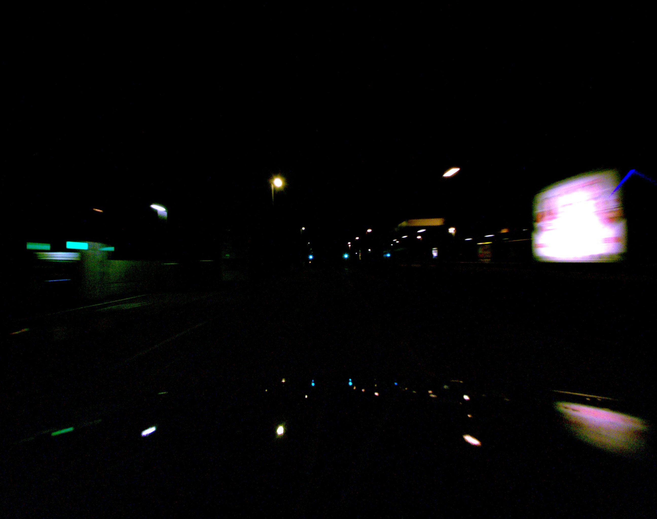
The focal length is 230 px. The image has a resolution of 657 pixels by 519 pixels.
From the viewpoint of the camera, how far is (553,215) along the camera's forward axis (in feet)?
15.9

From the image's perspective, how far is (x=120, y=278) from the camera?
1072 cm

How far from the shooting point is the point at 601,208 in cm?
404

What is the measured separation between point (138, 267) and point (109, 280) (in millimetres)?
1201

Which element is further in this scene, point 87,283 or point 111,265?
point 111,265

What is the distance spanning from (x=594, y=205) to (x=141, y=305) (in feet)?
41.7

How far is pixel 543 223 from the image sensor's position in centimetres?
504

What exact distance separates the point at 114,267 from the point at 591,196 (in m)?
16.0

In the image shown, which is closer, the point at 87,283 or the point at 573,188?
the point at 573,188

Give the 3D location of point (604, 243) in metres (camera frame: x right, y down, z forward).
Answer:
(4.76, -0.31, 4.00)

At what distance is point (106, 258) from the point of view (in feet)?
28.1

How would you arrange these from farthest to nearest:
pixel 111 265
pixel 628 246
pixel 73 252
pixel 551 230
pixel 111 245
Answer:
pixel 111 245, pixel 111 265, pixel 73 252, pixel 551 230, pixel 628 246

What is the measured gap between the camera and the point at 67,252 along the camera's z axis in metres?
7.98

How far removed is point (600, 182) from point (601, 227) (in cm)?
79

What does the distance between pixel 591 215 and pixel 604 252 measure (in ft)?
2.23

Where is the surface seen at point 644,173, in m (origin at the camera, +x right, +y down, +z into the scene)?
(36.86, -10.38, 27.03)

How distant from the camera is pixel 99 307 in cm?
833

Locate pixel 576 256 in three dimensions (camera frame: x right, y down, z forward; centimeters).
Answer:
(477, -11, 446)

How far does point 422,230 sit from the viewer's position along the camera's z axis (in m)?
15.3

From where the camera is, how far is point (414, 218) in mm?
13906

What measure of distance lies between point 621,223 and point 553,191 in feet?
4.42

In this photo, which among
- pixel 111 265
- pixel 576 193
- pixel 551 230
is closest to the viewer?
pixel 576 193
